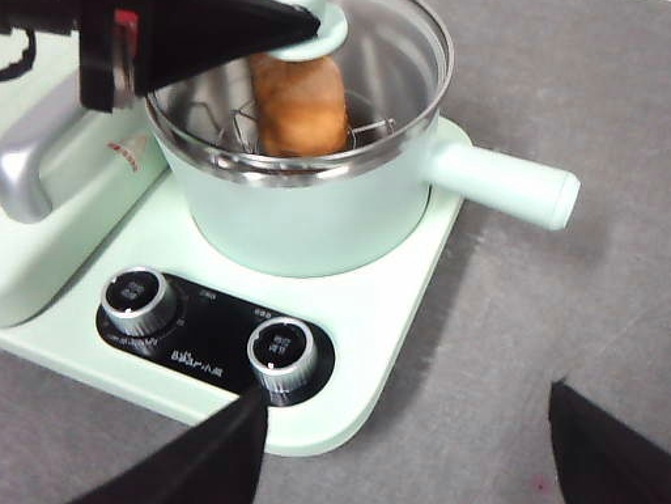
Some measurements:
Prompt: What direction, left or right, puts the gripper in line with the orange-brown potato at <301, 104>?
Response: left

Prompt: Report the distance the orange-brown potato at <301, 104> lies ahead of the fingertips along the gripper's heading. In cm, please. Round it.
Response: 21 centimeters

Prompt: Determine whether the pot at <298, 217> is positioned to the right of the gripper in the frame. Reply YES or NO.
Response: NO

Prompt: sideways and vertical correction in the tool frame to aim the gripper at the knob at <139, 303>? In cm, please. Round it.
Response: left: 14 centimeters, then down: 6 centimeters

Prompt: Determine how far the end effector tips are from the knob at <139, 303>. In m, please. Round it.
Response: 0.23 meters

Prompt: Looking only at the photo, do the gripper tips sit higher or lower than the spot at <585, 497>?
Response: higher

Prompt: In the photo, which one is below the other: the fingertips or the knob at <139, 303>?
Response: the fingertips

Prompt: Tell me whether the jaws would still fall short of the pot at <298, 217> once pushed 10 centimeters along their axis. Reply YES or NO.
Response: YES

